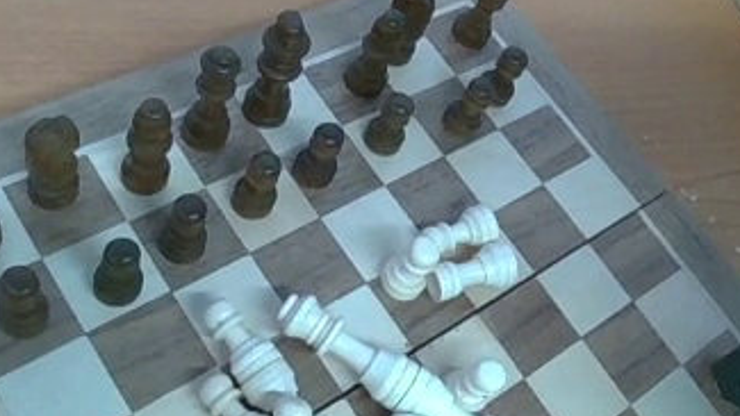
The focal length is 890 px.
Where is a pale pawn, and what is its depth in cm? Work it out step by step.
Position in the image: (490, 269)
Edge pixels: (429, 280), (516, 261)
Apparent size = √((516 − 429)² + (280 − 261)²) = 89 px
True size ≈ 3.3 cm
Distance from the camera = focal length × true size / apparent size = 890 × 3.3 / 89 = 33.0 cm
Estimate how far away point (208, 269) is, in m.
0.30
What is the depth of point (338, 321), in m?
0.29
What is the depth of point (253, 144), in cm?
33.3
